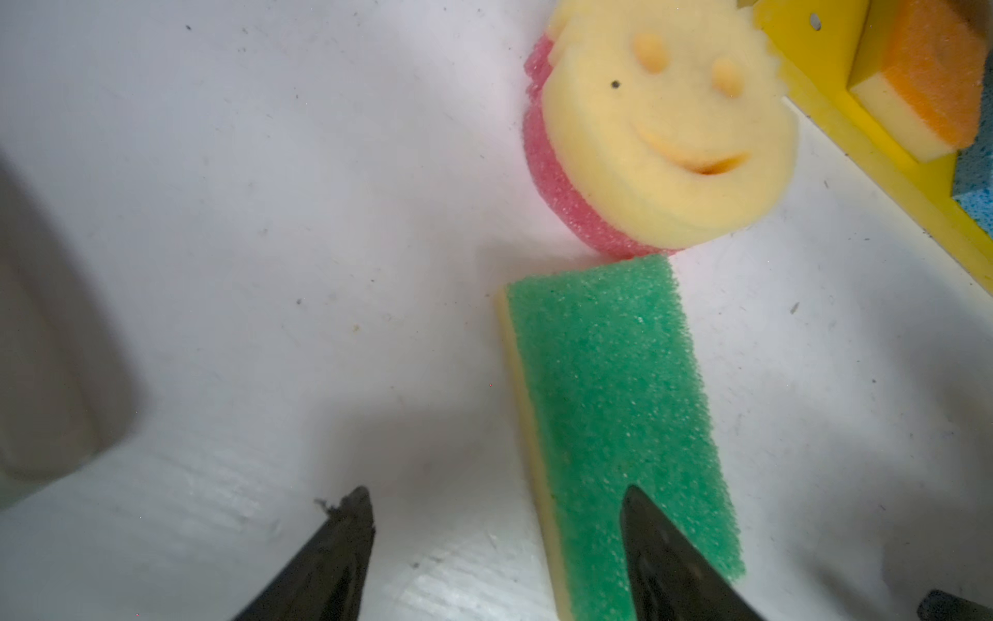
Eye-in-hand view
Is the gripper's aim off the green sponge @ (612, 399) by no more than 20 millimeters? No
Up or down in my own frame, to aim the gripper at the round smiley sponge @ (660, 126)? Up
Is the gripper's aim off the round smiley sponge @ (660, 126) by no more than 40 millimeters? No
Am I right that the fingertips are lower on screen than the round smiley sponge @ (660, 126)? Yes
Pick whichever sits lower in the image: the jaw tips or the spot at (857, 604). The spot at (857, 604)
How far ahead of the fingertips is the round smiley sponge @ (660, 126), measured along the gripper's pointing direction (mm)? 69 millimeters
